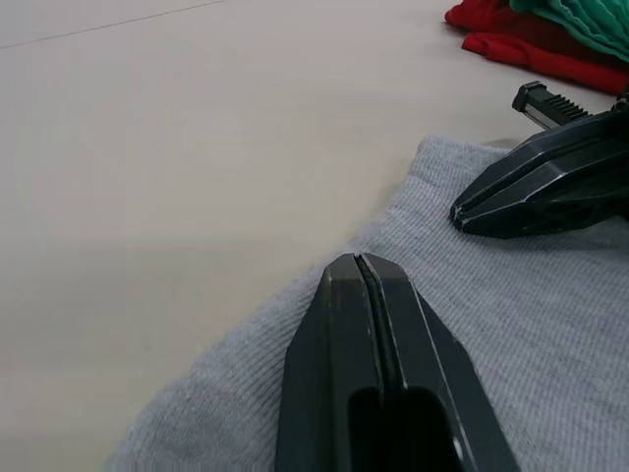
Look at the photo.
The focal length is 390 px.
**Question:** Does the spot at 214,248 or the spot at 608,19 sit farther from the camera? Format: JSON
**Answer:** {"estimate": "spot at 608,19"}

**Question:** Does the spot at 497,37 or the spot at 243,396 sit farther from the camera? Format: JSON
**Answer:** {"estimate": "spot at 497,37"}

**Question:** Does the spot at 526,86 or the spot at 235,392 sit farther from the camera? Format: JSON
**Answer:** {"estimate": "spot at 526,86"}

